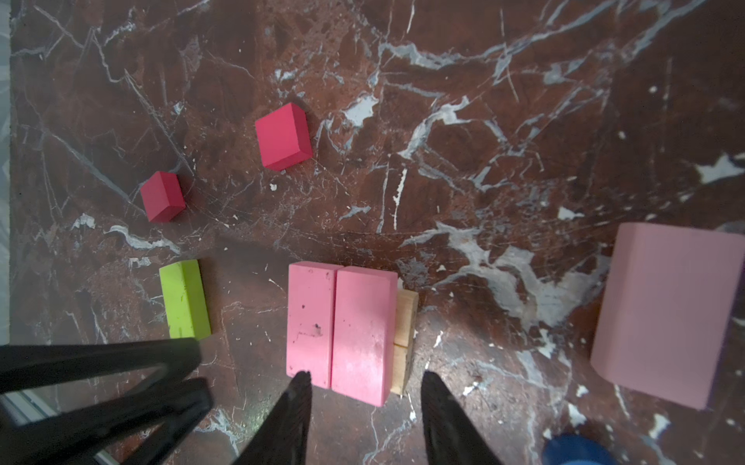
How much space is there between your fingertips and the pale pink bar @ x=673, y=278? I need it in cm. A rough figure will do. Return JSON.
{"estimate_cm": 12}
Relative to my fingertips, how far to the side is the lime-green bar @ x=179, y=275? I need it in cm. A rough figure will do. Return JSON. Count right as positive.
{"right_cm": -14}
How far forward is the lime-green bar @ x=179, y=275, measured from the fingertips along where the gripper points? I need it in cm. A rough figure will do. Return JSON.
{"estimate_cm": 11}
